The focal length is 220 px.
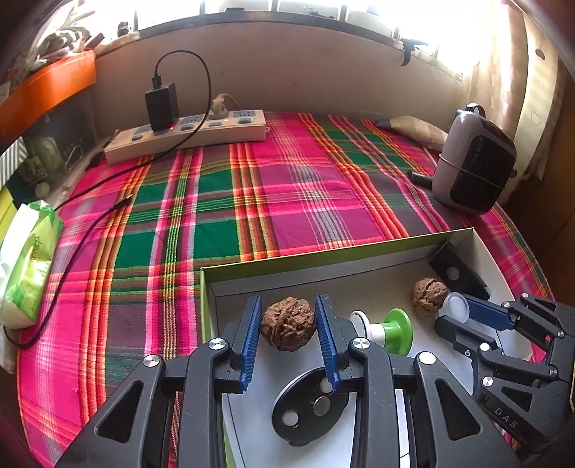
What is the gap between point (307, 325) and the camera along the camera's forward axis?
102 millimetres

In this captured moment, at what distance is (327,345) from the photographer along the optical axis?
3.18 inches

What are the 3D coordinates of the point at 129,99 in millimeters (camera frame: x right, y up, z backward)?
(-310, 287, -284)

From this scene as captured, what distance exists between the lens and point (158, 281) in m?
0.142

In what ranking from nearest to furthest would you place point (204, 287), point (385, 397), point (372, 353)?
point (385, 397) < point (372, 353) < point (204, 287)

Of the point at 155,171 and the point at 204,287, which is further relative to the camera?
the point at 155,171

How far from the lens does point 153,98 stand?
0.211 m

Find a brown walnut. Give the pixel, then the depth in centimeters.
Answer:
[288, 322], 10.2 centimeters

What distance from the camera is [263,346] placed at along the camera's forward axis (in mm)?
123

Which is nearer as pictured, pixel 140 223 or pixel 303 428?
pixel 303 428

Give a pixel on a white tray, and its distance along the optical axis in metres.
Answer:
(309, 279), 0.146 metres

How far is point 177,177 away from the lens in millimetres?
221

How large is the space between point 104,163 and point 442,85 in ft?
2.545

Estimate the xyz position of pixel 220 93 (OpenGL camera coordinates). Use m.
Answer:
(-0.127, 0.292, -0.341)

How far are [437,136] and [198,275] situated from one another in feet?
1.565

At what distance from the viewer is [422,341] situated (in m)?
0.127

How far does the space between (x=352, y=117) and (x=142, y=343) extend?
503 millimetres

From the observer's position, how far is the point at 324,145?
294 mm

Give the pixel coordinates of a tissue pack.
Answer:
(27, 263)

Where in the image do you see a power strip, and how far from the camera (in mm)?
[222, 133], 262 mm

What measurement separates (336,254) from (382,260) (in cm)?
4.6
